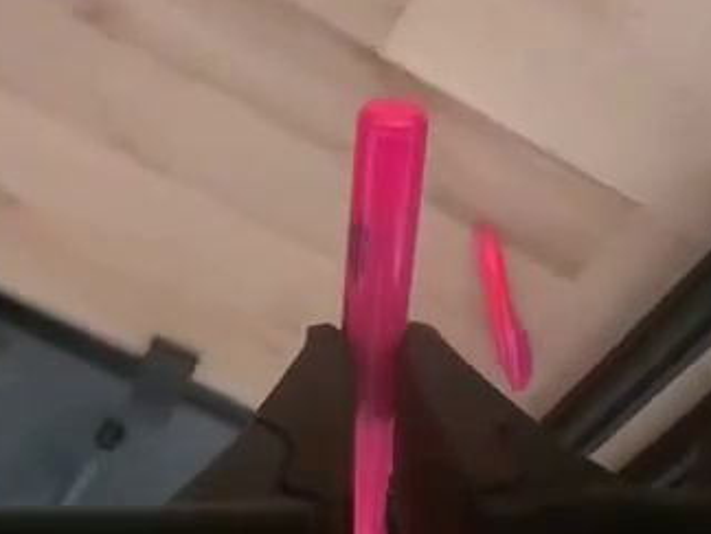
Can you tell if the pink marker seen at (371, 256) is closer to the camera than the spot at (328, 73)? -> Yes.
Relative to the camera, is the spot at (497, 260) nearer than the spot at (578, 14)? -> No.
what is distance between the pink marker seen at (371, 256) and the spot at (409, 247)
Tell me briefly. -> The distance is about 6 millimeters.
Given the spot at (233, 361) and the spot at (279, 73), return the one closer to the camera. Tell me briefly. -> The spot at (279, 73).
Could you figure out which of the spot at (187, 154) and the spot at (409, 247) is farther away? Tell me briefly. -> The spot at (187, 154) is further away.
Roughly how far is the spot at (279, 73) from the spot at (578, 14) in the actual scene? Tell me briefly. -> Roughly 114 millimeters.
